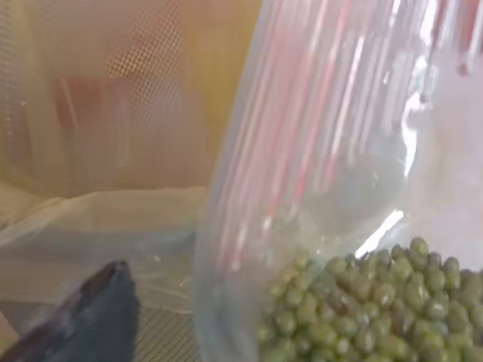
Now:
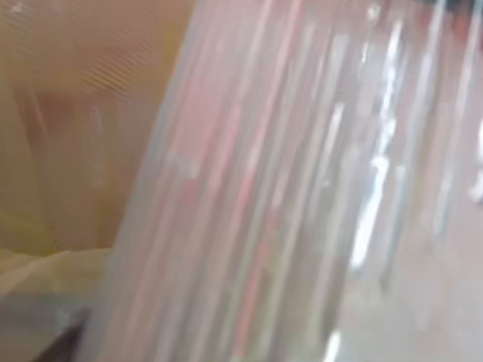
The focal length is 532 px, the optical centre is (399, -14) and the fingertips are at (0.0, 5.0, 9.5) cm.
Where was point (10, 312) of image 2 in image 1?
[47, 247]
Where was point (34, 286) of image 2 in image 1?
[70, 222]
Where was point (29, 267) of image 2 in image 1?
[65, 204]
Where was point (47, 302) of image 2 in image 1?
[82, 240]
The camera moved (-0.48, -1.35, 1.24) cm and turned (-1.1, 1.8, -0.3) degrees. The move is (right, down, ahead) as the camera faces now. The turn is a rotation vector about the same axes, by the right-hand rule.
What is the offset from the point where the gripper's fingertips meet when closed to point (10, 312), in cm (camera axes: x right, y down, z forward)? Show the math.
Match in image 1: (47, 247)
Lens distortion: small
With the camera's turn undone = (47, 247) rotated by (1.1, -1.8, 0.3) degrees = (25, 238)
Parallax in y = 238 - 312 = -74 px
Pixels from centre = 238 - (-14) = 252 px
Depth = (focal length * move down - pixels from centre * move ahead) / parallax = (532 * (-1.35) - 252 * 1.24) / (-74) = (-718.2 - 312.48) / (-74) = -1030.68 / (-74) = 13.9 cm
Right of the camera ~ -10.2 cm
Down from the camera ~ 8.0 cm
From the fingertips = (right, down, depth) - fingertips = (-10.2, 8.0, 13.9) - (0.0, 5.0, 9.5) = (-10.2, 3.0, 4.4) cm
If I closed now, would that point be between the fingertips? no
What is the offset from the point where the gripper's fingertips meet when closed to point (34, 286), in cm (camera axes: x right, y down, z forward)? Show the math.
Match in image 1: (70, 222)
Lens distortion: small
With the camera's turn undone = (70, 222) rotated by (1.1, -1.8, 0.3) degrees = (48, 213)
Parallax in y = 213 - 286 = -73 px
Pixels from centre = 213 - (-14) = 227 px
Depth = (focal length * move down - pixels from centre * move ahead) / parallax = (532 * (-1.35) - 227 * 1.24) / (-73) = (-718.2 - 281.48) / (-73) = -999.68 / (-73) = 13.7 cm
Right of the camera ~ -9.4 cm
Down from the camera ~ 7.3 cm
From the fingertips = (right, down, depth) - fingertips = (-9.4, 7.3, 13.7) - (0.0, 5.0, 9.5) = (-9.4, 2.3, 4.2) cm
If I closed now, would that point be between the fingertips? no
